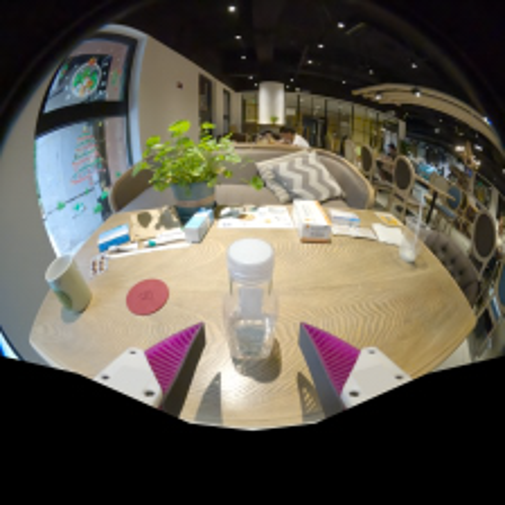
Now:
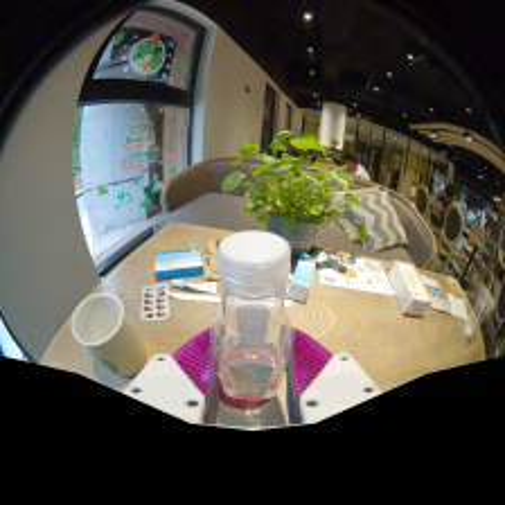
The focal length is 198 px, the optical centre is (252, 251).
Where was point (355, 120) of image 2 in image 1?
[295, 95]
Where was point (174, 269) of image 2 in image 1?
[110, 239]
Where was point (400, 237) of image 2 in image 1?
[333, 191]
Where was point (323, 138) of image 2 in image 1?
[262, 117]
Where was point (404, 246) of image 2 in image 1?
[341, 198]
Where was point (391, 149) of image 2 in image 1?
[335, 117]
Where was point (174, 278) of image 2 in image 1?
[111, 246]
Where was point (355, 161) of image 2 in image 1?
[292, 132]
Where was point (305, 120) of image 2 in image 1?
[245, 102]
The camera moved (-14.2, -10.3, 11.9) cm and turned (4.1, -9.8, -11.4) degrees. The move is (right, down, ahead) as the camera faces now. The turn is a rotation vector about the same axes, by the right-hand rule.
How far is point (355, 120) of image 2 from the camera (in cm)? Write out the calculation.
Same point in image 1: (295, 95)
Lens distortion: too large to triangulate
Estimated depth ≈ 412.0 cm
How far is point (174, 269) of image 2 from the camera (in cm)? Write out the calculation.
Same point in image 1: (110, 239)
Lens distortion: too large to triangulate
Estimated depth ≈ 37.7 cm
